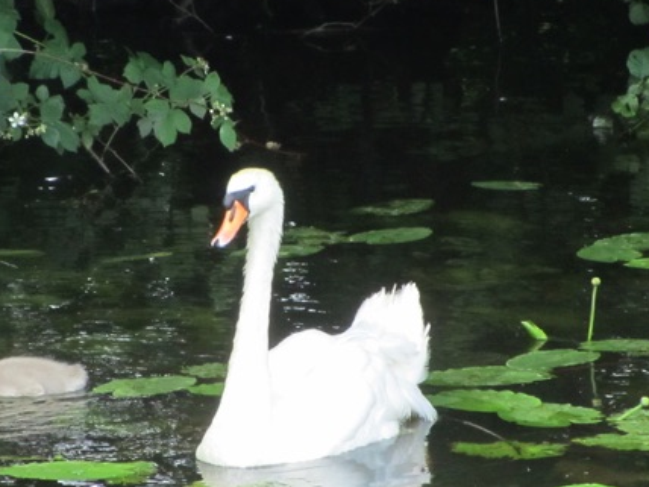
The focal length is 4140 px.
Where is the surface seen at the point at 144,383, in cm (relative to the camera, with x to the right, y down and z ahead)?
(-65, 51, 1502)

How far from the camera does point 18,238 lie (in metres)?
20.5

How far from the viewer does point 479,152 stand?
25.0 metres

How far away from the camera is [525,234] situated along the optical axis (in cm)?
2007

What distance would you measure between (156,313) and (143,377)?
1.95 metres

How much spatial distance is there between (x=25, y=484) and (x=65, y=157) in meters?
12.7

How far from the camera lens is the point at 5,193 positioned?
23.1 m

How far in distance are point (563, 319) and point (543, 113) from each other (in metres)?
11.4

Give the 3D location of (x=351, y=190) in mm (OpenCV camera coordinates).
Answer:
(146, -291, 22695)

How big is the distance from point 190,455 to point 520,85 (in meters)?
17.2

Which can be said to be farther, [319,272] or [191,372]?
[319,272]

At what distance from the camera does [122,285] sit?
1831 cm

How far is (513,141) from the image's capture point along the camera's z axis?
25698mm

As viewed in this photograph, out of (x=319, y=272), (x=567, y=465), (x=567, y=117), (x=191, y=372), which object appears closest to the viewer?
(x=567, y=465)

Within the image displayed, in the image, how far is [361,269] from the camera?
18.8m

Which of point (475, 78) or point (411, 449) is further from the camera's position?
point (475, 78)

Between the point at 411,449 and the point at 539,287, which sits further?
the point at 539,287

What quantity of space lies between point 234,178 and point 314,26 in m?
24.0

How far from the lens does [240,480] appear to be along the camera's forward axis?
1313 cm

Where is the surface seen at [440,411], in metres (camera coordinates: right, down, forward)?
(0.41, 0.60, 14.65)

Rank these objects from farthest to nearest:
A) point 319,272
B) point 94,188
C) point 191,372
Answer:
point 94,188
point 319,272
point 191,372

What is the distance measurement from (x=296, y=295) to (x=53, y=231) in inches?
121

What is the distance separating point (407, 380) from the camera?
14646 millimetres
